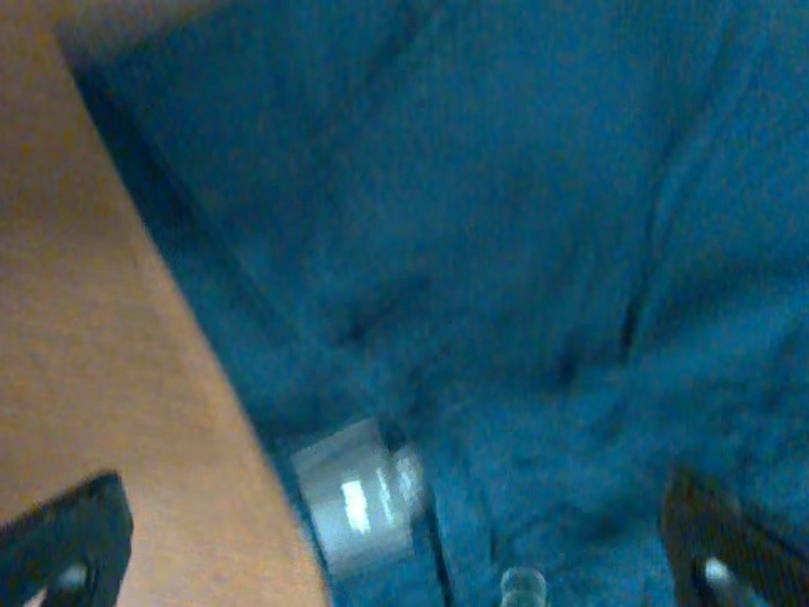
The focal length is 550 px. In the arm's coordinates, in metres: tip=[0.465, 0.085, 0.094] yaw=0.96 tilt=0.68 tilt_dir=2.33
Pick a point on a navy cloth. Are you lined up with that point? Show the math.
Navy cloth: at (541, 221)
Spot straight below the gripper: (350, 458)
Gap right in the image ≈ 0.077 m
Gap up in the image ≈ 0.094 m
Image right, in the arm's axes = (cos(yaw), sin(yaw)) = (cos(0.96), sin(0.96)) = (0.574, 0.819)
Image up, in the arm's axes = (-sin(yaw), cos(yaw)) = (-0.819, 0.574)
Move = gap right * image right + gap up * image up = 0.077 * (0.574, 0.819) + 0.094 * (-0.819, 0.574) = (-0.033, 0.117) m
Target = tip + move = (0.465, 0.085) + (-0.033, 0.117) = (0.432, 0.202) m
Distance to move = sqrt((-0.033)^2 + 0.117^2) = 0.122 m
Lined up (within 0.02 m)? 0.122 >= 0.02, so no
